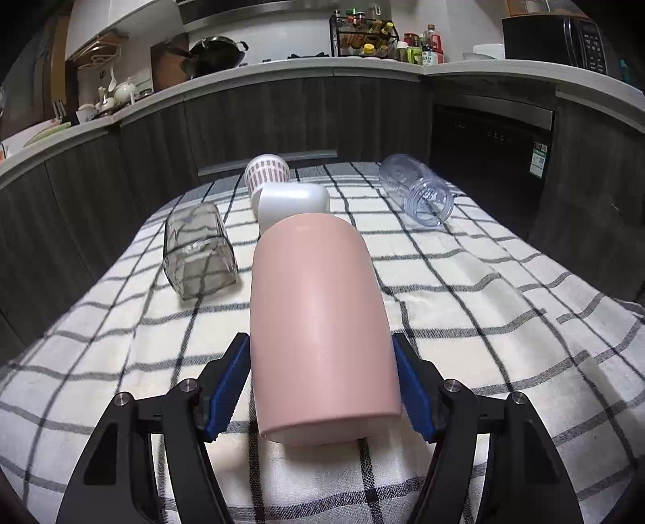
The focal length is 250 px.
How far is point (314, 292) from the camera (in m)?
0.10
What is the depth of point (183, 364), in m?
0.15
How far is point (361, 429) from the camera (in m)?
0.09
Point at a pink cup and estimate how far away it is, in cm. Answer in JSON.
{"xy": [323, 362], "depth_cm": 8.2}
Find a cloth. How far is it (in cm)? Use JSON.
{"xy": [500, 317], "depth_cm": 16.3}
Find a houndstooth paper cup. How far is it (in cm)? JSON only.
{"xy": [265, 168], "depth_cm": 32.5}
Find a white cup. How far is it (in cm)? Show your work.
Pixel: (281, 200)
Endpoints: (257, 210), (325, 188)
Size in the image = √((325 − 257)² + (210 − 188)²) = 71 px
Physical size ≈ 7.1 cm
Depth = focal length × physical size ÷ size in the image = 250 × 7.1 ÷ 71 = 25.0 cm
